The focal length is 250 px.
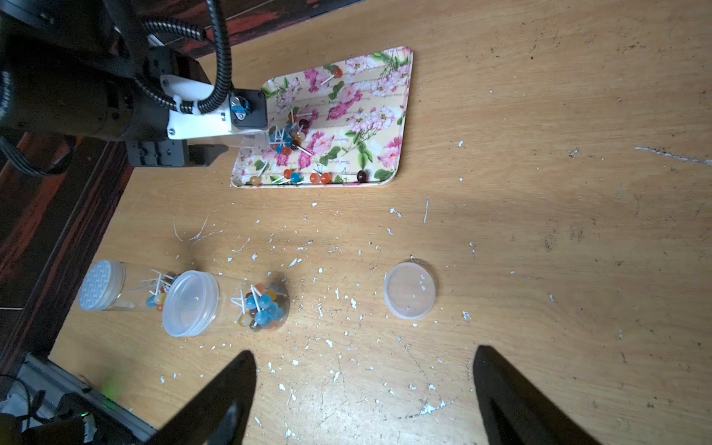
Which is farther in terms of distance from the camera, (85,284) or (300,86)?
(300,86)

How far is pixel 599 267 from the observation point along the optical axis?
0.216 metres

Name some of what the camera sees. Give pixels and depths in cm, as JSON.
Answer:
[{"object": "lid", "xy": [409, 290], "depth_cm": 26.6}]

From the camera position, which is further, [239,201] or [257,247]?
[239,201]

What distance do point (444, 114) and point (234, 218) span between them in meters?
0.356

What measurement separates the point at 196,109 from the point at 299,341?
25.2 cm

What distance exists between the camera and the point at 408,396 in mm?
241

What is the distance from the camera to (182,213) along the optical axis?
0.476 m

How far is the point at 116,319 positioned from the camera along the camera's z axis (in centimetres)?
45.3

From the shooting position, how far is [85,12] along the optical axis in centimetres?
15.9

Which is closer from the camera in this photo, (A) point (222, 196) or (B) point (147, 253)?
(A) point (222, 196)

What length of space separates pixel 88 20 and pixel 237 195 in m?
0.284

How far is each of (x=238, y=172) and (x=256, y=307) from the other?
0.787ft

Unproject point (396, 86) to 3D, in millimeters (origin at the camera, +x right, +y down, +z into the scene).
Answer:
(52, -183, 364)

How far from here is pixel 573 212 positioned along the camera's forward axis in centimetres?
23.5

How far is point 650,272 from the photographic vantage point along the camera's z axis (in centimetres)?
20.3

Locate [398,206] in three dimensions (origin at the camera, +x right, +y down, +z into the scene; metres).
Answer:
(0.047, -0.016, 0.307)

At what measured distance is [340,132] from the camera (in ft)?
1.238
